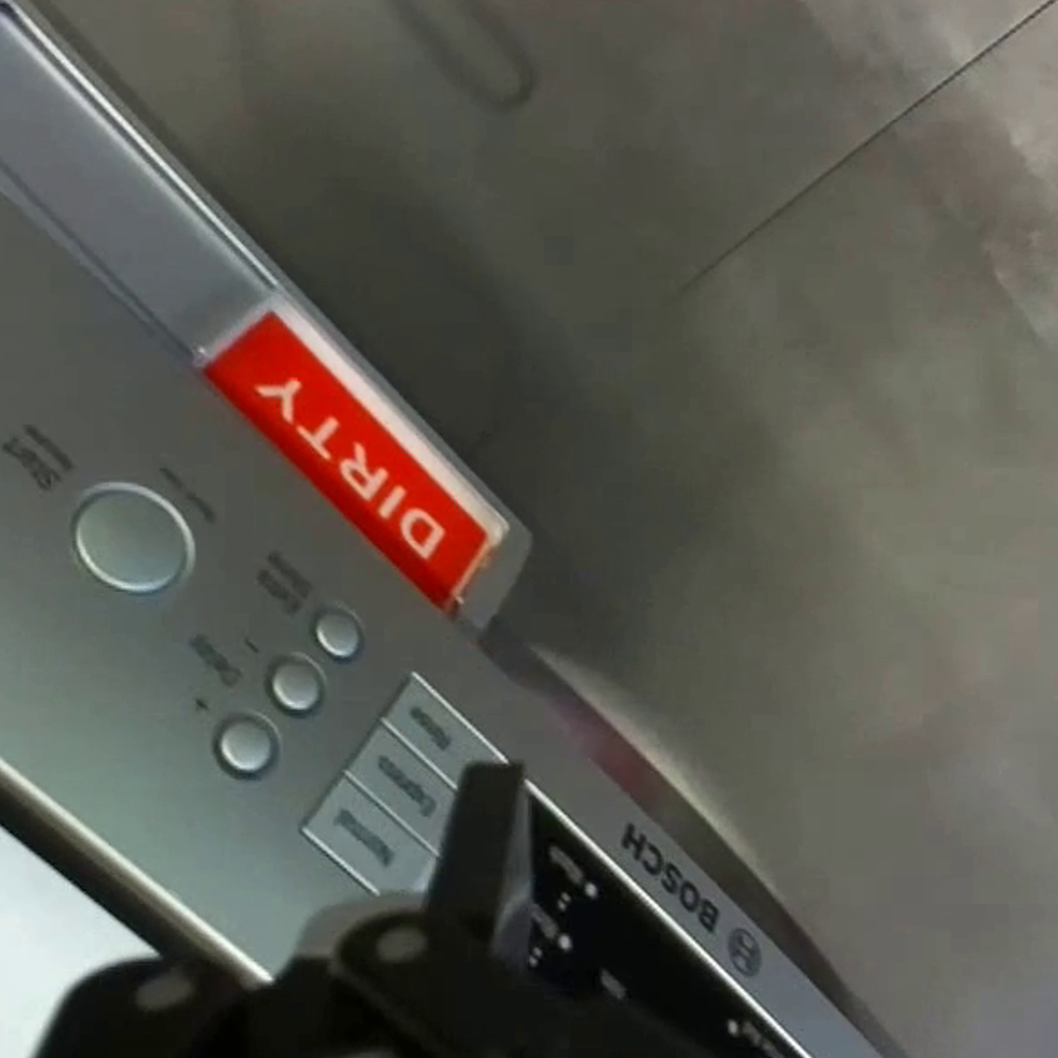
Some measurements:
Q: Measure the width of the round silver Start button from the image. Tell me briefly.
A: The round silver Start button is roughly 0.022 metres across.
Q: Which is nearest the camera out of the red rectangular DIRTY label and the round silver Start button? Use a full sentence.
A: Looking at the red rectangular DIRTY label and the round silver Start button, what sits nearer the lens is the round silver Start button.
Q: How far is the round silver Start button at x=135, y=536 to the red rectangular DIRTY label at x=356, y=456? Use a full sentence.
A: The distance from the round silver Start button to the red rectangular DIRTY label is 0.073 metres.
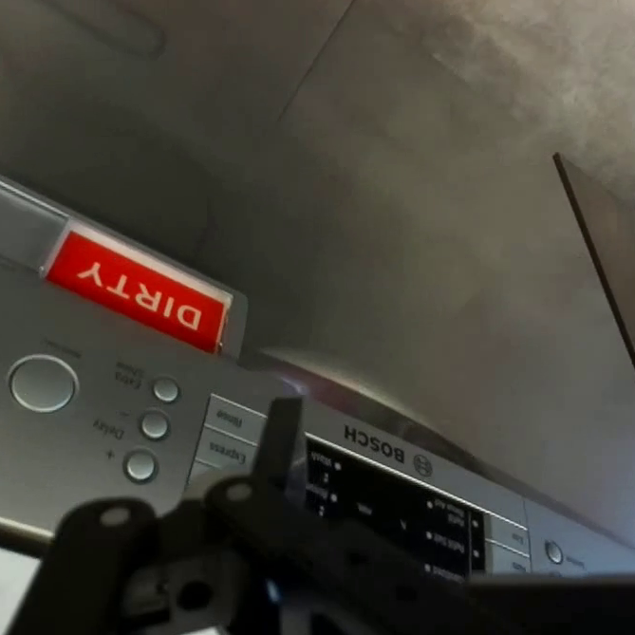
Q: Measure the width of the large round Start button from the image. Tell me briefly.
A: The large round Start button is roughly 0.022 metres across.
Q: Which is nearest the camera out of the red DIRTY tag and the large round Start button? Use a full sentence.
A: Looking at the red DIRTY tag and the large round Start button, what sits nearer the lens is the large round Start button.
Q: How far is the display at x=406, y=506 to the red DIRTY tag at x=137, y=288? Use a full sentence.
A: The distance from the display to the red DIRTY tag is 0.155 metres.
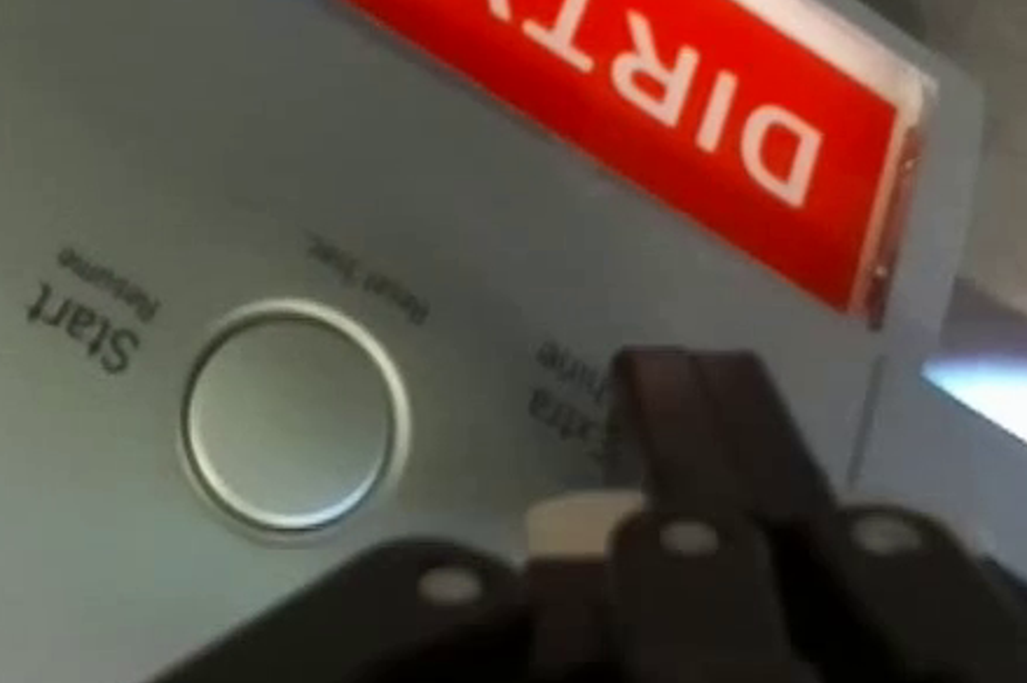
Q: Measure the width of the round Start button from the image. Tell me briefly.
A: The round Start button is roughly 0.023 metres across.
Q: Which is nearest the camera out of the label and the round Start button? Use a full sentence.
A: Looking at the label and the round Start button, what sits nearer the lens is the round Start button.
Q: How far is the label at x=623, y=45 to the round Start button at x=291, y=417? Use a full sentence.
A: The distance from the label to the round Start button is 0.071 metres.
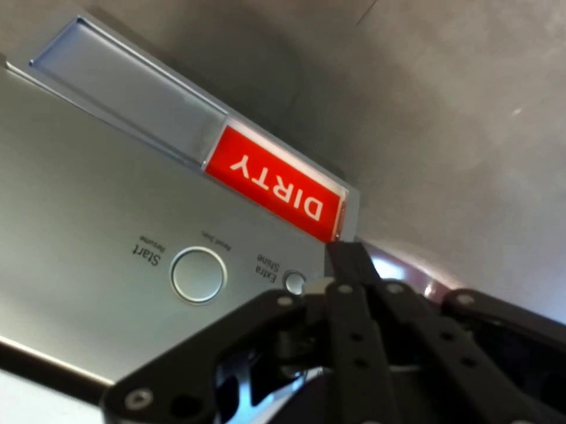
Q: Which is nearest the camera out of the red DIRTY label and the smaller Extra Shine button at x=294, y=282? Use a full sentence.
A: Looking at the red DIRTY label and the smaller Extra Shine button at x=294, y=282, what sits nearer the lens is the smaller Extra Shine button.
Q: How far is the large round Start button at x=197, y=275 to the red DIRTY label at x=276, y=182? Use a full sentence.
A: The distance from the large round Start button at x=197, y=275 to the red DIRTY label is 0.072 metres.
